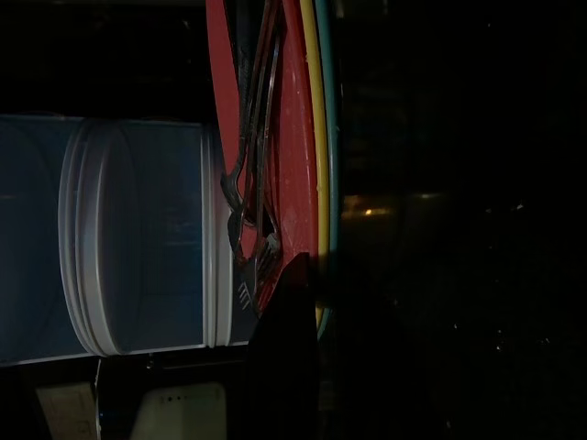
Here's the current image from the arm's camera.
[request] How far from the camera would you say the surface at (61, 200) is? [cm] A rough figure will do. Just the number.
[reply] 26
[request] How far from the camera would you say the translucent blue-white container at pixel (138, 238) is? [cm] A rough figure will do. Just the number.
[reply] 33
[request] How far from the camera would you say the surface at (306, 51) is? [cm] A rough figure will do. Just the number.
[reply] 7
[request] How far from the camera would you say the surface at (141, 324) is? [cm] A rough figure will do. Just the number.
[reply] 35
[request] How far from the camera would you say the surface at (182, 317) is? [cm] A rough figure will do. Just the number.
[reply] 36
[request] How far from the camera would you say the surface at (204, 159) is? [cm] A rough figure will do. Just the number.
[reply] 31
